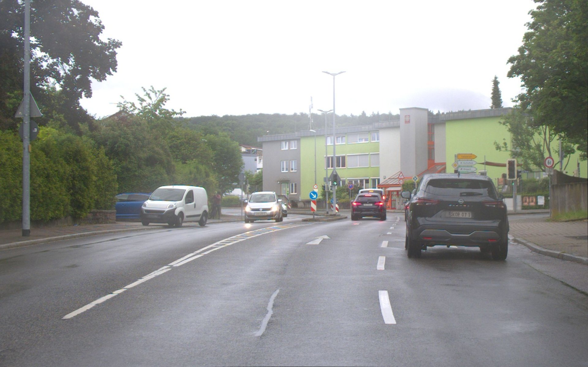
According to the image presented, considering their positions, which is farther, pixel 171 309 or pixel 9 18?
pixel 9 18

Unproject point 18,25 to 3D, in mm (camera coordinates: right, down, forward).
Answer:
(-8284, -4656, 31751)

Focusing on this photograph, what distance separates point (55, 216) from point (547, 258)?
761 inches

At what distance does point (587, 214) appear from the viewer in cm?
3756

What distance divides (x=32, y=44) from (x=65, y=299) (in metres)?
23.7

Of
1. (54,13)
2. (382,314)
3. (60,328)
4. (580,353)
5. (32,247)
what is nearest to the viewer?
(580,353)

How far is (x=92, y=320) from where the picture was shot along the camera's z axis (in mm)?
10801

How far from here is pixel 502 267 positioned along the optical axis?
1833 centimetres

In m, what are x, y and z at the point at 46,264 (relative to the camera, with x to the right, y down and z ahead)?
(-4.34, 1.49, 18.53)

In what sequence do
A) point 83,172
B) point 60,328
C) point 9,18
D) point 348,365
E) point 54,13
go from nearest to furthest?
1. point 348,365
2. point 60,328
3. point 9,18
4. point 54,13
5. point 83,172

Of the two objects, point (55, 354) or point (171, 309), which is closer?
point (55, 354)

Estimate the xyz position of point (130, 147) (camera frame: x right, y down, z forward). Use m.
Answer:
(-7.97, -1.59, 51.76)

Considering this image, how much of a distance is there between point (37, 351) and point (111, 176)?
116ft

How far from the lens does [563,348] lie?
360 inches

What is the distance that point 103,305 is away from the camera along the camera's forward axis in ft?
38.8

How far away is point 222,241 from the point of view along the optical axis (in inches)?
943

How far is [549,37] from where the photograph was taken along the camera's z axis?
162 ft

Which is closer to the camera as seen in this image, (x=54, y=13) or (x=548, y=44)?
(x=54, y=13)

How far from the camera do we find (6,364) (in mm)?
8220

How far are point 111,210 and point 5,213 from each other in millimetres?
12300

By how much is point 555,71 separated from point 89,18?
72.3ft

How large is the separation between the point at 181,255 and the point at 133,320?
8963mm

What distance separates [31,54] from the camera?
33345mm
